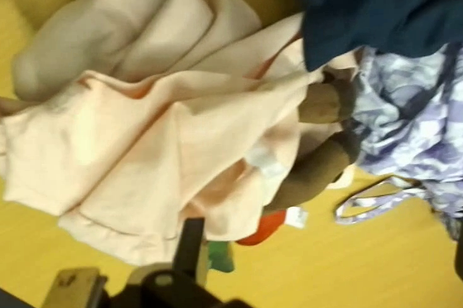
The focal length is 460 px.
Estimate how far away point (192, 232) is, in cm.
14.2
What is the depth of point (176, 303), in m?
0.104
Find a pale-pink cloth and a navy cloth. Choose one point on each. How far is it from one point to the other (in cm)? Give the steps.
Pale-pink cloth: at (155, 142), depth ≈ 24.2 cm
Navy cloth: at (402, 6), depth ≈ 29.5 cm
Offset in the image plane ≈ 17.3 cm
Depth offset = 29.5 − 24.2 = 5.3 cm
Straight-line distance = √(offset in the image plane² + depth offset²) = √(17.3² + 5.3²) = 18.1 cm
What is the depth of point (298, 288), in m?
0.562
